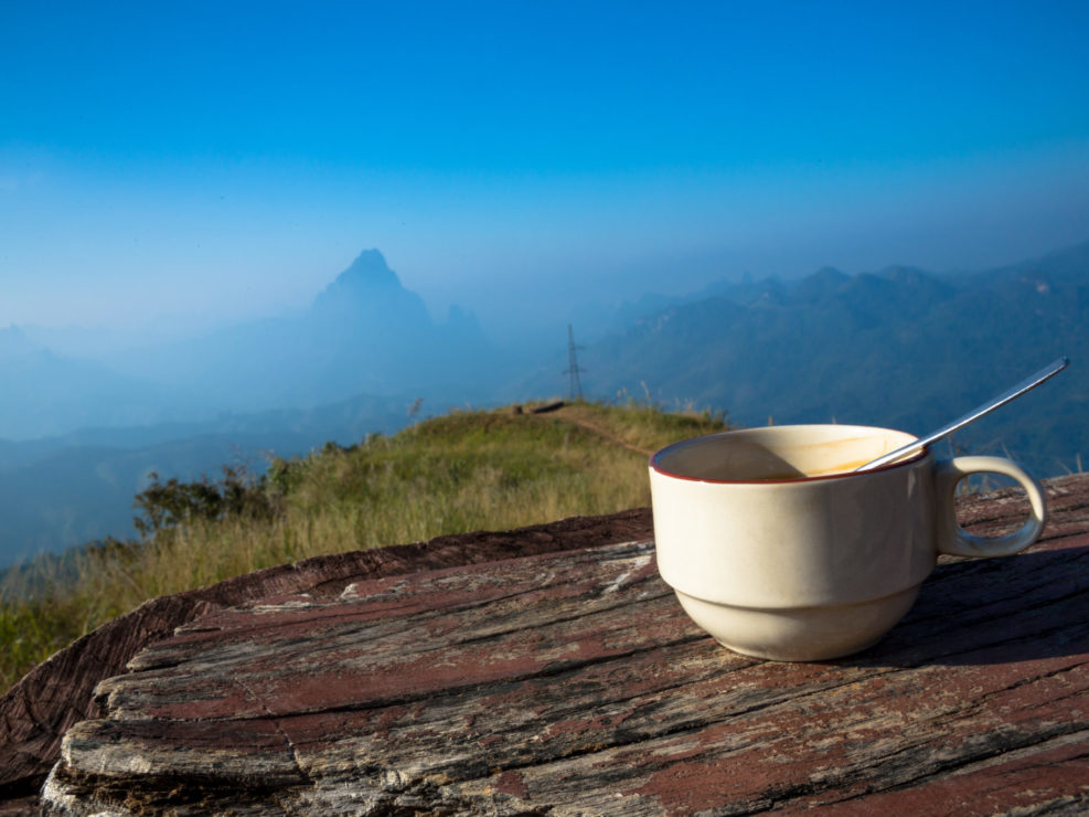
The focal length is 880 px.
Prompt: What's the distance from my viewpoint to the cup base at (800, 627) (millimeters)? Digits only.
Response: 246

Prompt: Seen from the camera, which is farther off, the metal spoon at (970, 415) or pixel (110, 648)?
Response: pixel (110, 648)

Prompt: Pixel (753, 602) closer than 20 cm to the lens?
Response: no

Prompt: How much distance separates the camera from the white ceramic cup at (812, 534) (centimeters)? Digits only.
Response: 23.4

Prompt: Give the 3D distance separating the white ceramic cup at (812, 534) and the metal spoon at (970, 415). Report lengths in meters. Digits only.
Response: 0.061

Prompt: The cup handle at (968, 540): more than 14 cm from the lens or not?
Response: yes

